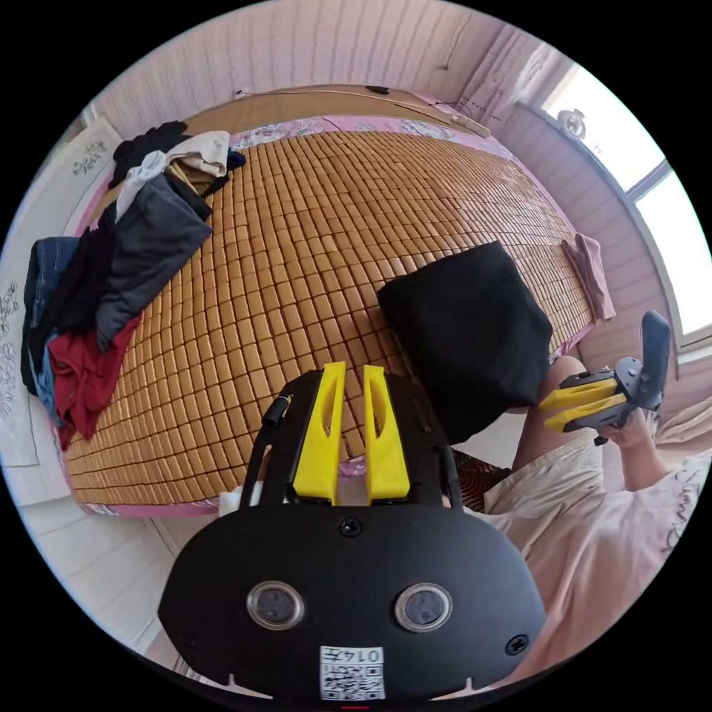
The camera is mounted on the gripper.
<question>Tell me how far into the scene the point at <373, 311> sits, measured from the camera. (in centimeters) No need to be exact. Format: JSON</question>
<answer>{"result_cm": 35}</answer>
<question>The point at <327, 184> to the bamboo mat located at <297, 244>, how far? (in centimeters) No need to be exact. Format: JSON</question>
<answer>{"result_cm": 21}</answer>
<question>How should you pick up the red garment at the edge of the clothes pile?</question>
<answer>Pinch a loose fold of it and lift slowly so the clothes around it aren't dragged along.</answer>
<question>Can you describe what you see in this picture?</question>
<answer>A wrist-mounted fisheye view shows a bed covered with a brown tiled mat, a pile of clothes on the left, a folded black cloth near the yellow-fingered gripper, and a person on the right holding another gripper.</answer>
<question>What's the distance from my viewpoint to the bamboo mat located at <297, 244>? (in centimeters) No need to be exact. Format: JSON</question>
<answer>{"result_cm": 35}</answer>
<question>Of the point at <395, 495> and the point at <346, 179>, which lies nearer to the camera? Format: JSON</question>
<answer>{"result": "point at <395, 495>"}</answer>
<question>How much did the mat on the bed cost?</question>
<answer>I can't tell from a photo.</answer>
